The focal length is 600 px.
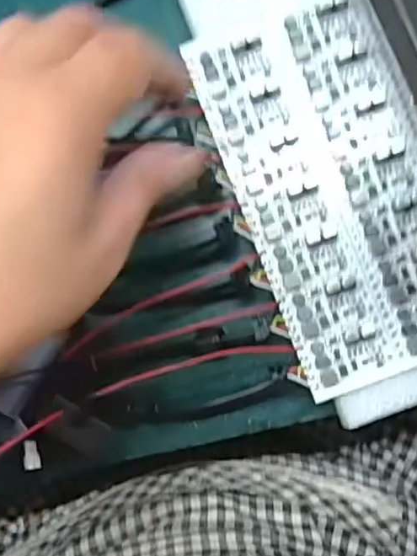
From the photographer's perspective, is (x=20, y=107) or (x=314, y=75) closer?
(x=20, y=107)

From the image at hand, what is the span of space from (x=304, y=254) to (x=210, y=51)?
10.2 centimetres

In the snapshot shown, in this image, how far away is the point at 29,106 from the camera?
0.165 m

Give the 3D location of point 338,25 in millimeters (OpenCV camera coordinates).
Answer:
(58, -111, 283)

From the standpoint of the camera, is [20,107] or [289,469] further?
[289,469]

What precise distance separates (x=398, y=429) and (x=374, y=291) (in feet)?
0.538

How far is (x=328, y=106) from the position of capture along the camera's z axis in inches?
11.09

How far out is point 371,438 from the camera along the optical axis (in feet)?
1.303

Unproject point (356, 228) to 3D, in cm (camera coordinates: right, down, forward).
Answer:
(6.7, -2.1, 27.7)

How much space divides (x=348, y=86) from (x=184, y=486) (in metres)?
0.227

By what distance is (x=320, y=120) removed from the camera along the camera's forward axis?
0.281 m

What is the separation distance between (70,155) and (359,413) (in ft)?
0.581

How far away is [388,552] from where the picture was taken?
0.323 metres

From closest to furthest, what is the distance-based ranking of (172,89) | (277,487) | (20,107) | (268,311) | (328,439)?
1. (20,107)
2. (172,89)
3. (268,311)
4. (277,487)
5. (328,439)

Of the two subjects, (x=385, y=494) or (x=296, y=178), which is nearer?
(x=296, y=178)

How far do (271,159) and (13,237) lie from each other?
0.493ft

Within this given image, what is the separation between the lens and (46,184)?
0.169 metres

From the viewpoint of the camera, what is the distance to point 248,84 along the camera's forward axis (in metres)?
0.286

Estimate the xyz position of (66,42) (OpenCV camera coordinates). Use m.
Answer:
(-0.042, -0.069, 0.186)

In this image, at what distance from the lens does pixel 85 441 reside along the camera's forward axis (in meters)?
0.247

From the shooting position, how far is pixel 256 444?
0.378 meters

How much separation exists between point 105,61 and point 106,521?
25.3 centimetres

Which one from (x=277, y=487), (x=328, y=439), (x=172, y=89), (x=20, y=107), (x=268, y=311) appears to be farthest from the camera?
(x=328, y=439)
